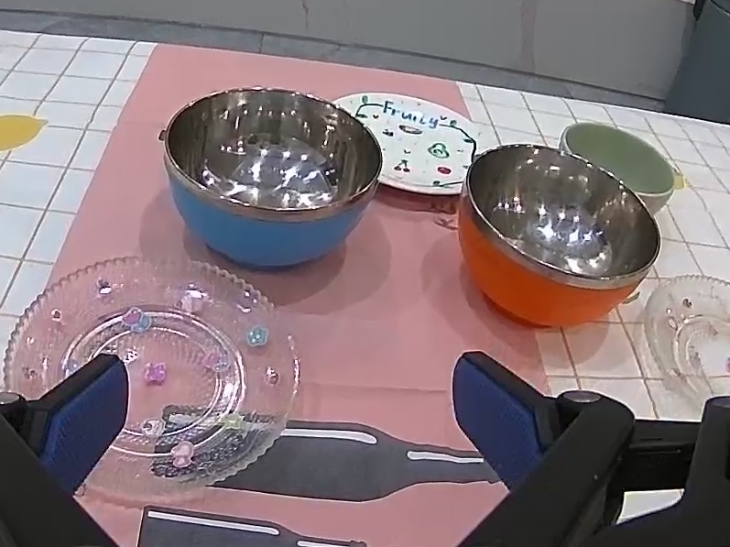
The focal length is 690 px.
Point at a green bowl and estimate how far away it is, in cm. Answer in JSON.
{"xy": [629, 158], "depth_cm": 51.9}
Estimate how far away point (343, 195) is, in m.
0.417
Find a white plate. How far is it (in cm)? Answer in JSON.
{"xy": [430, 147], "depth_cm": 55.7}
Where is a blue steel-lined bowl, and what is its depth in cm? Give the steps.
Location: (273, 175)
Edge pixels: (168, 177), (377, 177)
Size in pixels = 377 - 168 = 209 px
Physical size ~ 12.3 cm
Distance from the camera = focal length * physical size / size in pixels = 690 * 12.3 / 209 = 40.6 cm
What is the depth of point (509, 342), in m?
0.399
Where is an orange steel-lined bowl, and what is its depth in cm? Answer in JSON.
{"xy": [558, 241], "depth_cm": 42.2}
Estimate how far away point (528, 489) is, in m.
0.075
